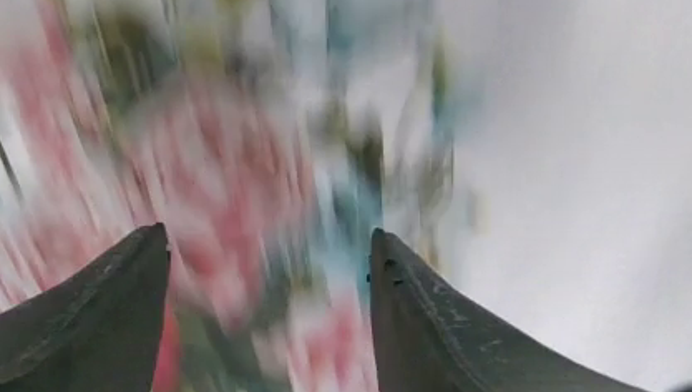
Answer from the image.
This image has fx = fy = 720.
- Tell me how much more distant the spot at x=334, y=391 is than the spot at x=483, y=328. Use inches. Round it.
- 6 inches
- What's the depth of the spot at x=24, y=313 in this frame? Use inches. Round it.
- 4 inches
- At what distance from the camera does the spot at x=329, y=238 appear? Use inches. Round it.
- 9 inches
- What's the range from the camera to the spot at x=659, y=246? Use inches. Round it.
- 8 inches
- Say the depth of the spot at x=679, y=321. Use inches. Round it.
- 9 inches
